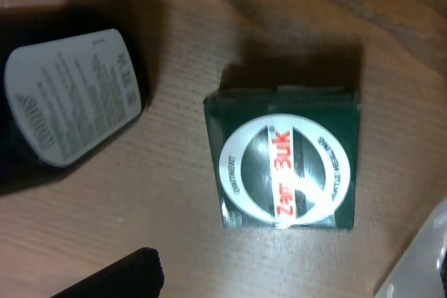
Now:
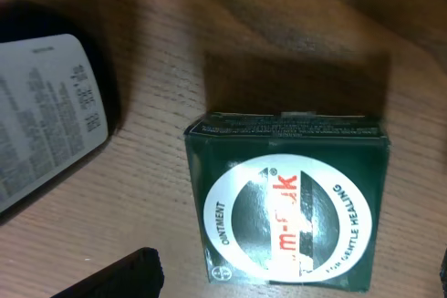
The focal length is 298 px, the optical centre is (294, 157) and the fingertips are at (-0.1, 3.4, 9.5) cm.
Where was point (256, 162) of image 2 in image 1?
[258, 121]
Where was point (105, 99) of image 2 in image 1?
[139, 80]
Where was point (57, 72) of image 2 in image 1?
[108, 58]
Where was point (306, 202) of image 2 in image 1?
[298, 153]
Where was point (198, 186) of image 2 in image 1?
[214, 143]
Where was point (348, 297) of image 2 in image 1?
[336, 236]
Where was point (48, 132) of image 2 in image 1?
[105, 103]
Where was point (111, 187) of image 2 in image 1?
[141, 156]
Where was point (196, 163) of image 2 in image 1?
[213, 124]
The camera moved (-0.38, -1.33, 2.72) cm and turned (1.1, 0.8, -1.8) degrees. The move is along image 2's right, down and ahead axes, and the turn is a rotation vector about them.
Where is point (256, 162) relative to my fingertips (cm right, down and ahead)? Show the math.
Same point in image 1: (258, 121)
Lens distortion: small
Corrected for the turn = (258, 121) rotated by (-1.1, -0.8, 1.8) degrees = (255, 126)
Disparity in y = 126 - 162 = -36 px
Pixels from centre = 126 - 157 = -31 px
Depth = (focal length * move down - pixels from centre * move ahead) / disparity = (298 * (-1.33) - (-31) * 2.72) / (-36) = (-396.34 - (-84.32)) / (-36) = -312.02 / (-36) = 8.7 cm
Right of the camera = (x - centre x) * depth / focal length = (256 - 294) * 8.7 / 298 = -1.1 cm
Down from the camera = (y - centre y) * depth / focal length = (162 - 157) * 8.7 / 298 = 0.1 cm
From the fingertips = (right, down, depth) - fingertips = (-1.1, 0.1, 8.7) - (-0.1, 3.4, 9.5) = (-1.0, -3.3, -0.8) cm
Would closing now pinch that exact spot? no
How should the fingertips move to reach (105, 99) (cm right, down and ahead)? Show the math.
Same point in image 1: (139, 80)
Lens distortion: small
Corrected for the turn = (139, 80) rotated by (-1.1, -0.8, 1.8) degrees = (137, 81)
Disparity in x = 137 - 105 = 32 px
Pixels from centre = 137 - 294 = -157 px
Depth = (focal length * move right - pixels from centre * move ahead) / disparity = (298 * (-0.38) - (-157) * 2.72) / 32 = (-113.24 - (-427.04)) / 32 = 313.8 / 32 = 9.8 cm
Right of the camera = (x - centre x) * depth / focal length = (105 - 294) * 9.8 / 298 = -6.2 cm
Down from the camera = (y - centre y) * depth / focal length = (99 - 157) * 9.8 / 298 = -1.9 cm
From the fingertips = (right, down, depth) - fingertips = (-6.2, -1.9, 9.8) - (-0.1, 3.4, 9.5) = (-6.1, -5.3, 0.3) cm
Would closing now pinch that exact spot? no
